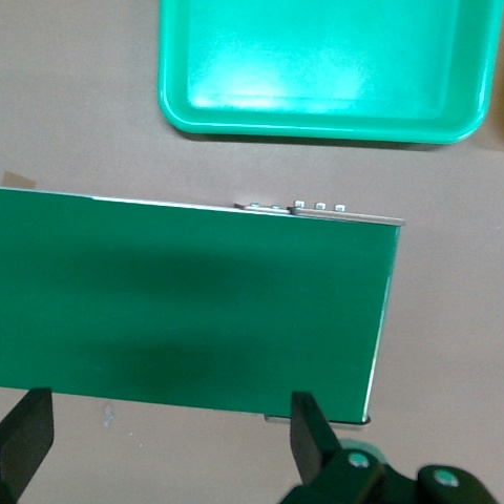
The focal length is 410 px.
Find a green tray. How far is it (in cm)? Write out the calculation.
Position in the image: (396, 70)
Edge pixels: (160, 71), (492, 71)
Apparent size = 492 - 160 = 332 px
True size: about 25.1 cm
Depth = focal length * true size / apparent size = 410 * 25.1 / 332 = 31.0 cm
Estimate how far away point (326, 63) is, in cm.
32.7
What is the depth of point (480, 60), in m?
0.305
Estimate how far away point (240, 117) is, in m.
0.327
